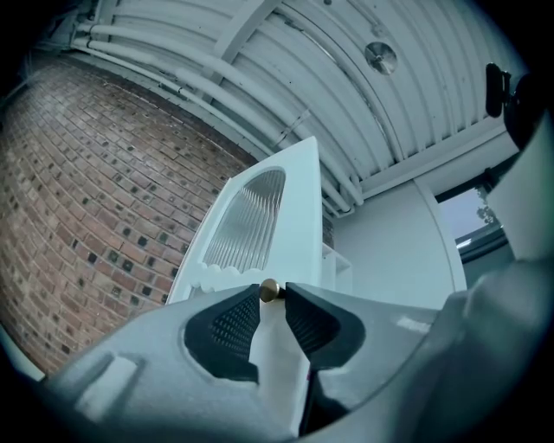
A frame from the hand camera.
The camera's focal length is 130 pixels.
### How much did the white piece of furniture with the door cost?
I can't tell what it cost from a photo.

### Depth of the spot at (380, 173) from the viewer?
121.2 centimeters

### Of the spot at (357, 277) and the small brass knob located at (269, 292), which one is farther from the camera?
the spot at (357, 277)

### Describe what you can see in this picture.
My gripper's dark-tipped fingers are at a small brass-coloured knob on a white door with a ribbed inset panel, with a brick surface on the left and white pipes running along a pale ribbed surface above.

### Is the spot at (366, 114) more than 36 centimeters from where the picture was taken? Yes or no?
yes

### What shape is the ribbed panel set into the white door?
Tall with an arched top

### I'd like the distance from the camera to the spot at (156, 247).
44.2 centimeters

